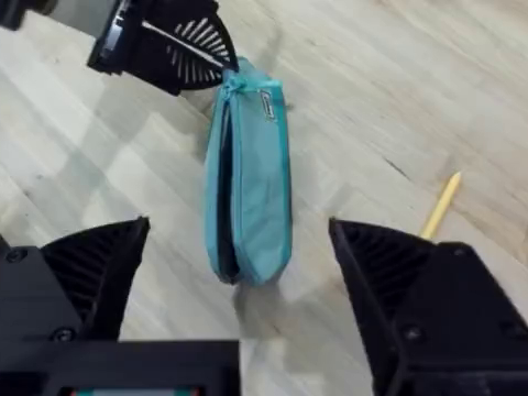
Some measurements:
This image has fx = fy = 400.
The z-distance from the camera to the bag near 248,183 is 37 centimeters.
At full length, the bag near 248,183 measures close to 23 centimeters.
